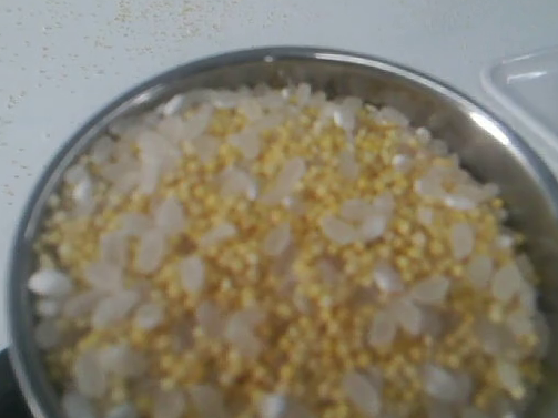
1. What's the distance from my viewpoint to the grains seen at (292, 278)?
roughly 75 mm
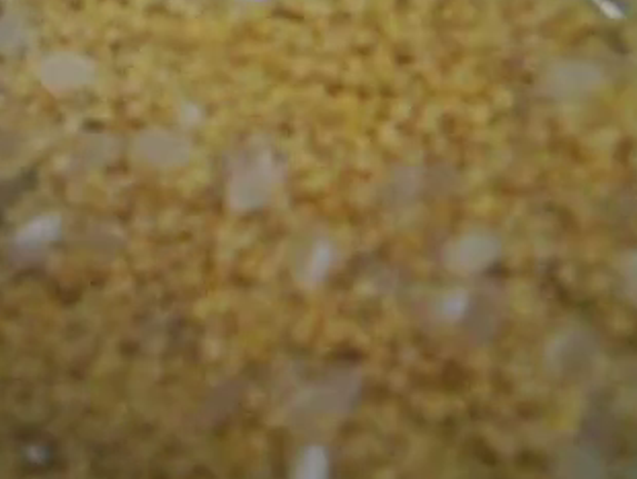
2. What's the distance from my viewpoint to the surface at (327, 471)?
roughly 68 mm
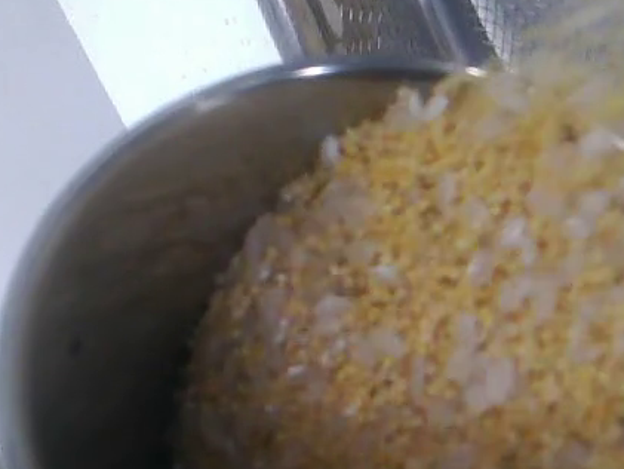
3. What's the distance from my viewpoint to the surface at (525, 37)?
roughly 174 mm
